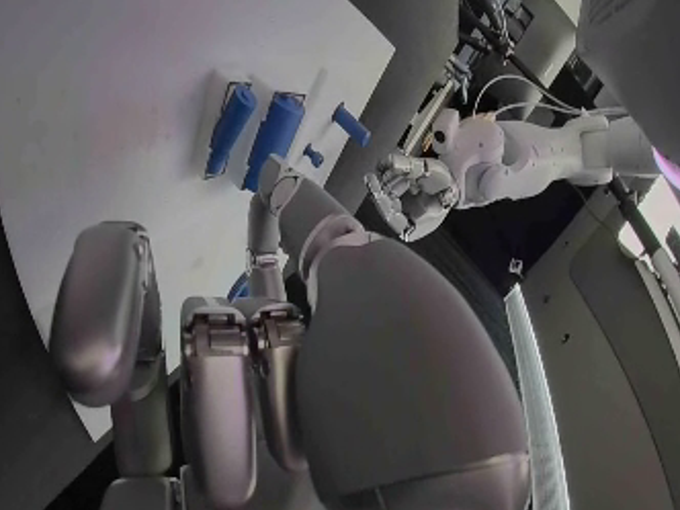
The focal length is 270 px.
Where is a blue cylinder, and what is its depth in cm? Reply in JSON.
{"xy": [240, 105], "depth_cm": 13.5}
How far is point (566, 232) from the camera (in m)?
2.089
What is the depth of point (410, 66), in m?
0.422
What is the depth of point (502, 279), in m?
2.396
